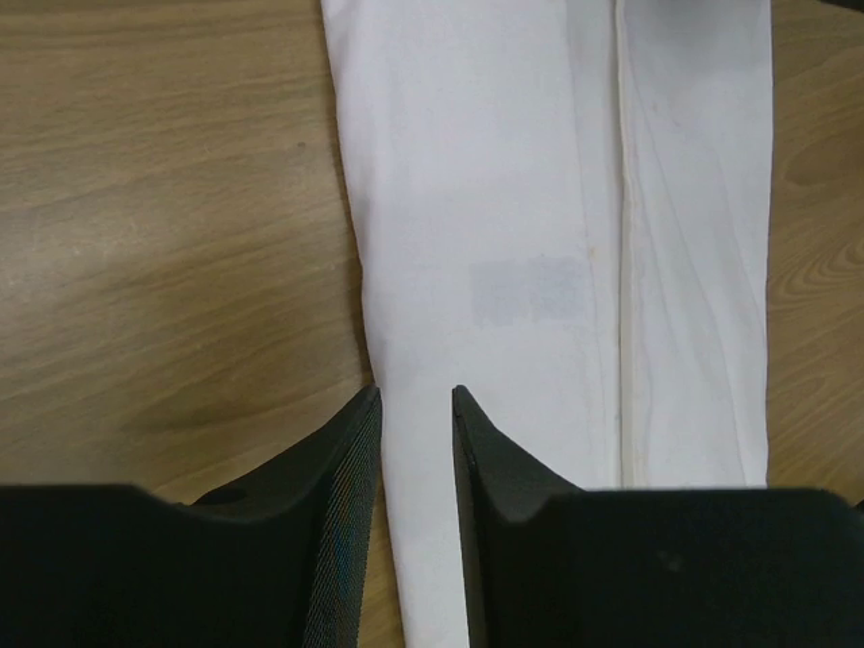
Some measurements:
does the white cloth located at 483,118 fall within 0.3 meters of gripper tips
Yes.
